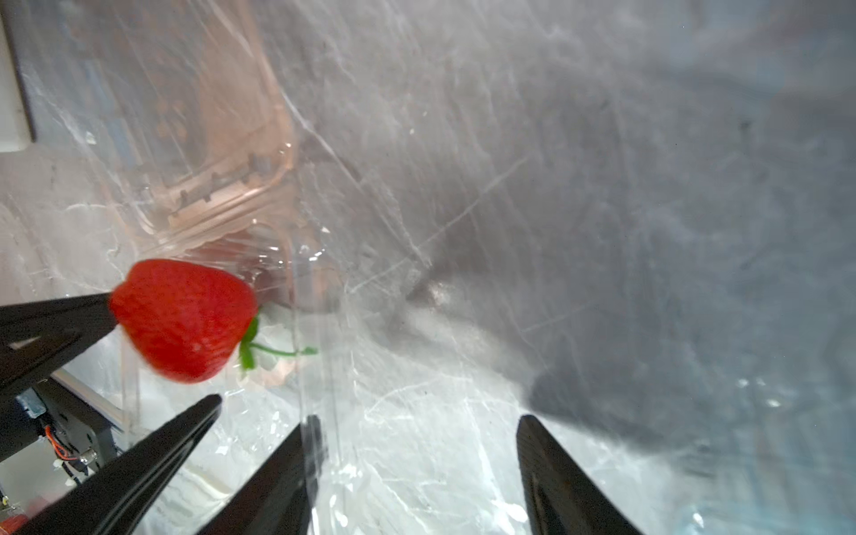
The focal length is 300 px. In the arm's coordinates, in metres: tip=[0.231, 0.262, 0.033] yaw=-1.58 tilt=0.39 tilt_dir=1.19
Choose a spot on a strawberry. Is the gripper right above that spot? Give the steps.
Strawberry: pixel (185, 309)
Going straight down, the gripper lands at: (441, 386)
Error right in the image ≈ -0.087 m
Error up in the image ≈ 0.028 m
Image right, in the arm's axes = (cos(yaw), sin(yaw)) = (cos(-1.58), sin(-1.58)) = (-0.009, -1.000)
Image up, in the arm's axes = (-sin(yaw), cos(yaw)) = (1.000, -0.009)
Move = error right × image right + error up × image up = -0.087 × (-0.009, -1.000) + 0.028 × (1.000, -0.009) = (0.029, 0.087) m
New position = tip + move = (0.231, 0.262) + (0.029, 0.087) = (0.260, 0.349) m
Distance to move = √(0.029² + 0.087²) = 0.092 m
Lined up (within 0.02 m)? 0.092 ≥ 0.02, so no
